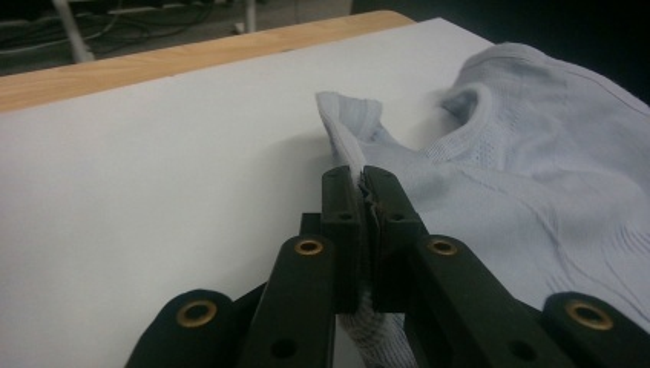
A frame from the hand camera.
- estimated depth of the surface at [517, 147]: 0.24 metres.
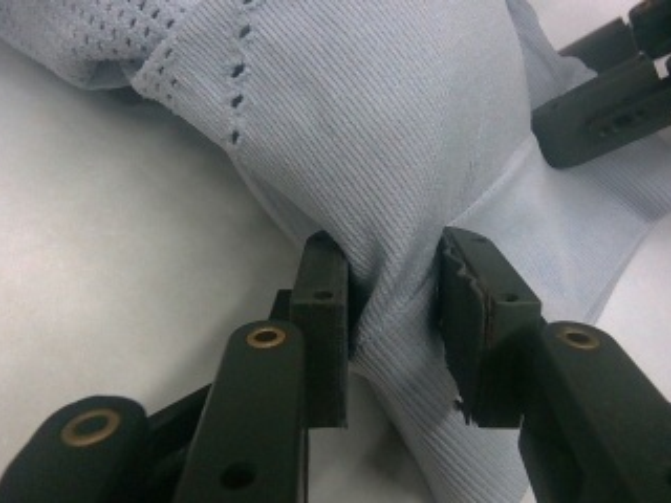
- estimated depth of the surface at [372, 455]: 0.12 metres.
